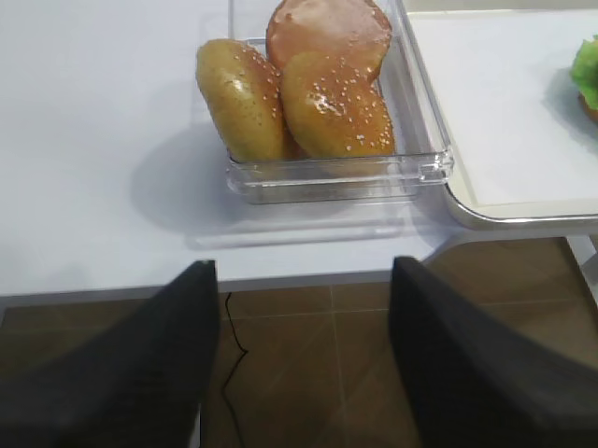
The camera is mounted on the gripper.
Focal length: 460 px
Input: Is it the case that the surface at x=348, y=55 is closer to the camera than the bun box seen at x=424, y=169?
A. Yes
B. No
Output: B
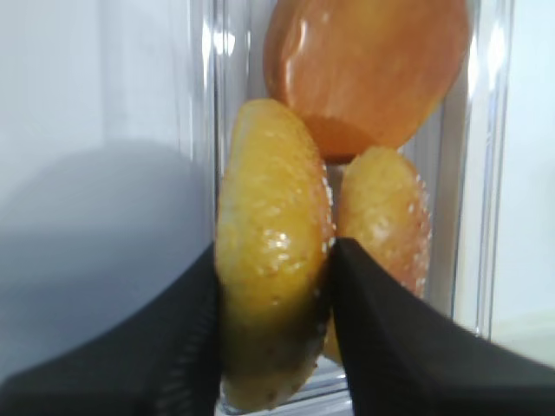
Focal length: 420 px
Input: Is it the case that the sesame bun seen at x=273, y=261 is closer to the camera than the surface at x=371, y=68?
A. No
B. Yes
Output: B
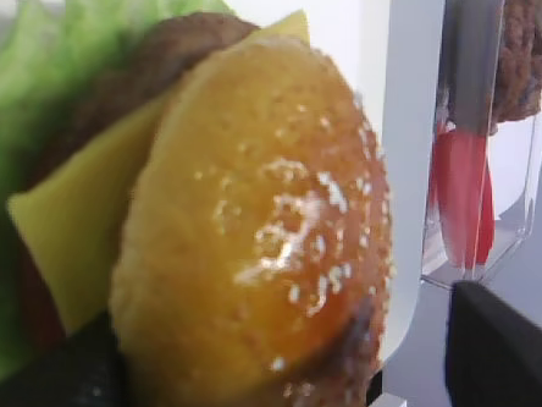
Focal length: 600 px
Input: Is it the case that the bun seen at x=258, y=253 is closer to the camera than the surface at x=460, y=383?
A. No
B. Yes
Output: B
